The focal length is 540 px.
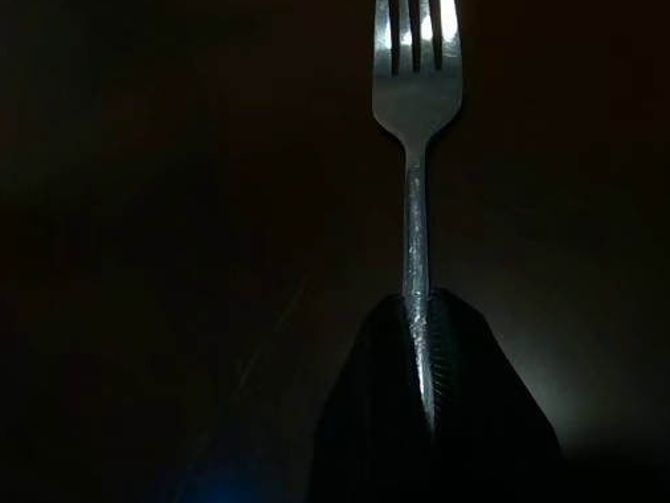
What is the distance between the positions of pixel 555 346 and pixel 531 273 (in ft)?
0.05

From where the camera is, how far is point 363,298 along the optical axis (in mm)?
96

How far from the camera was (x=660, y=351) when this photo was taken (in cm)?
9.5

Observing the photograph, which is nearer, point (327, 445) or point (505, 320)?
point (327, 445)

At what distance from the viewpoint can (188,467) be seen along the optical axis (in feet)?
0.31

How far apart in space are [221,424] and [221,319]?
2.0 centimetres

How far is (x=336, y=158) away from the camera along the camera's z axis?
110mm

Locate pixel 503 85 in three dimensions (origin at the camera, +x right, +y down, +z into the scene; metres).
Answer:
(0.039, -0.038, 0.121)

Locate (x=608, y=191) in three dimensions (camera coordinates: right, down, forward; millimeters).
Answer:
(56, -12, 106)

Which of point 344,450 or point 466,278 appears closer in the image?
point 344,450

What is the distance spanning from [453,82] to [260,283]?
0.186ft

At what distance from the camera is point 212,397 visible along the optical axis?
0.324 ft

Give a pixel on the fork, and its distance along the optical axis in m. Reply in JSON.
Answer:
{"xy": [417, 129], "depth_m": 0.109}

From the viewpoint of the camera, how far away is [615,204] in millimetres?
105

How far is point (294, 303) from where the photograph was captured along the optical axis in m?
0.10

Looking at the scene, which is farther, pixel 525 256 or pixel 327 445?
pixel 525 256

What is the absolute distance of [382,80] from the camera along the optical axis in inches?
4.51
